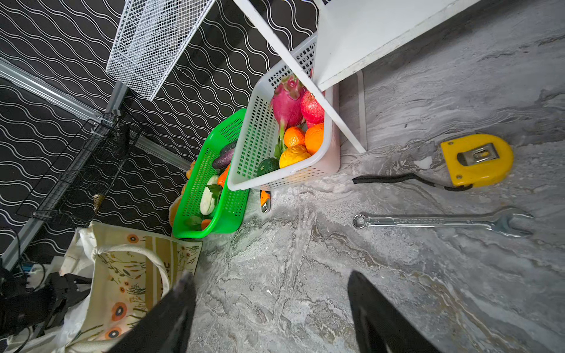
Query: Can you see whether the cream fabric tote at (128, 275) or the tape measure at (477, 159) is farther from the camera?
Result: It would be the cream fabric tote.
Query: How far away does point (445, 195) sit from the point where this was shot? Give it in millimetres.
Result: Point (445, 195) sits about 248 millimeters away.
Query: farther from camera: point (250, 212) than point (467, 234)?
Result: Yes.
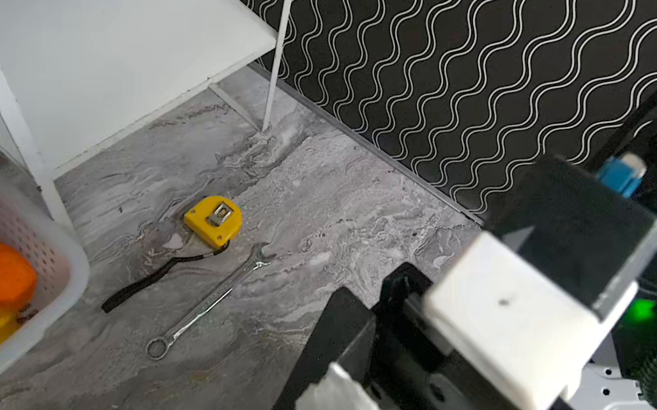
Query: How far away does the white shelf at (108, 34) sit from the point where this was shot? Give it in millimetres.
Result: The white shelf at (108, 34) sits about 456 millimeters away.
Query: farther from camera: point (71, 374) than the yellow tape measure at (212, 220)?
Result: No.
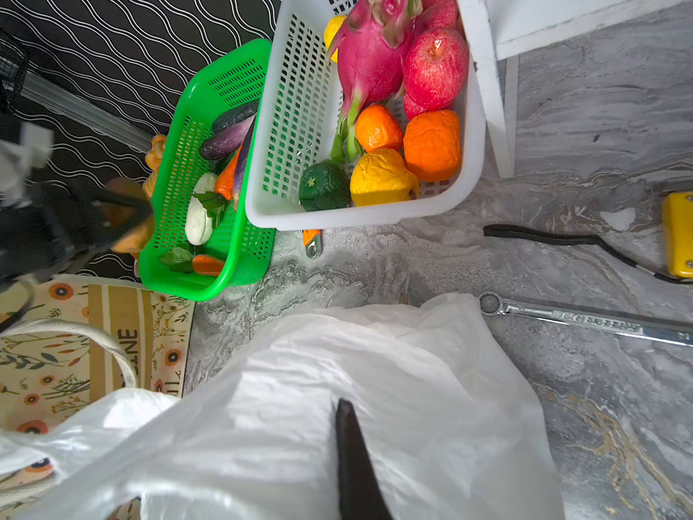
Query: How far away does point (523, 215) sit from the point where this was shot? Give it in millimetres.
Result: Point (523, 215) sits about 284 millimeters away.
Query: farther from camera: point (590, 223) than point (103, 62)?
Result: No.
